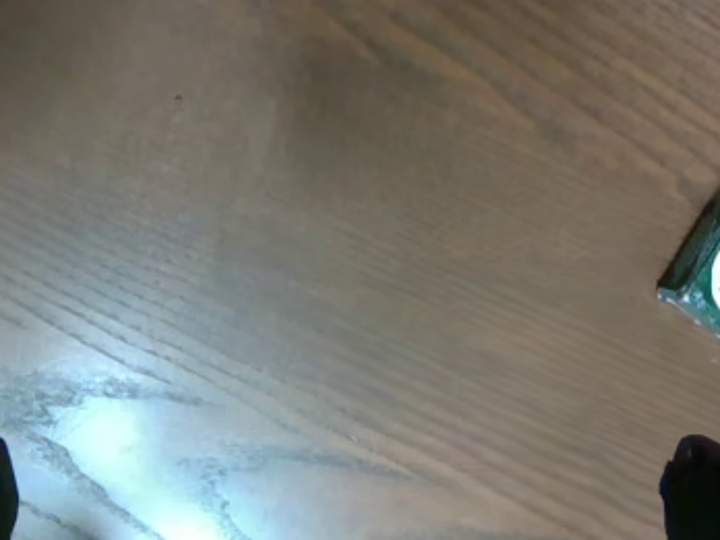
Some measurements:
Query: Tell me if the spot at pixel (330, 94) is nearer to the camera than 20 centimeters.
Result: No
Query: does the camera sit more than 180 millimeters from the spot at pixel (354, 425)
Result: Yes
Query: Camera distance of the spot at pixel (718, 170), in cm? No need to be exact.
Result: About 36 centimeters.
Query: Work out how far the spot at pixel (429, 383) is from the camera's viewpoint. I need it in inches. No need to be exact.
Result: The spot at pixel (429, 383) sits about 13 inches away.
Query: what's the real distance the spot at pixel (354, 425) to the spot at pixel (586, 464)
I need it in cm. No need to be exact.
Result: Around 12 centimeters, point to point.
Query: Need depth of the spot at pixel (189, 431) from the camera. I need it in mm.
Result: Close to 322 millimeters.
